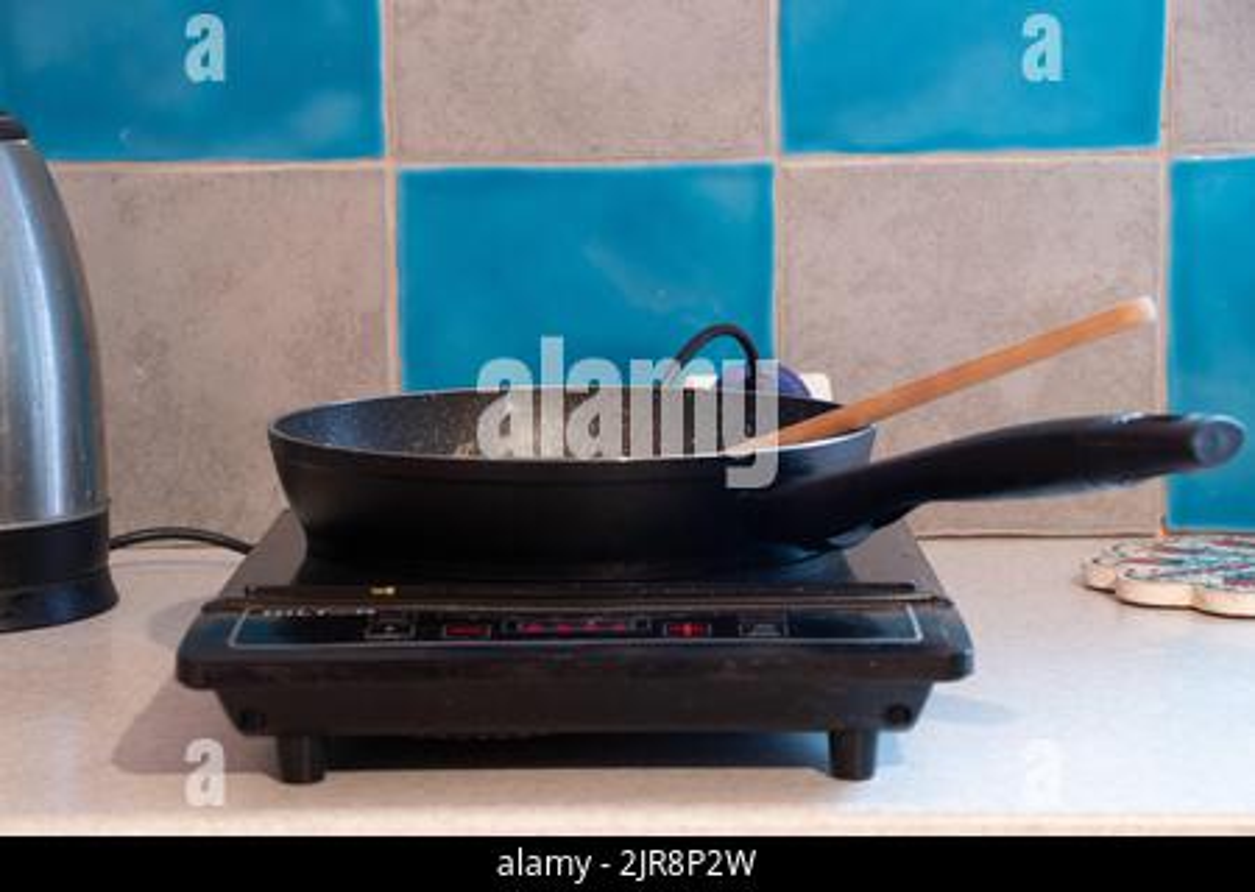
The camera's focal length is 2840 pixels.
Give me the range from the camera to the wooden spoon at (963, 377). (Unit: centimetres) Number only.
118.4
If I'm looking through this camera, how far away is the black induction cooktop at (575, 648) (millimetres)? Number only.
1104
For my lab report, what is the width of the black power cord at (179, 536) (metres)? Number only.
0.006
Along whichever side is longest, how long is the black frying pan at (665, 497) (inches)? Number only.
15.4
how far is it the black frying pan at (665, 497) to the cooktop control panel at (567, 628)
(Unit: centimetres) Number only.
7.1
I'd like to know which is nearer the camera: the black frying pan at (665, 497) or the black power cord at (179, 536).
black frying pan
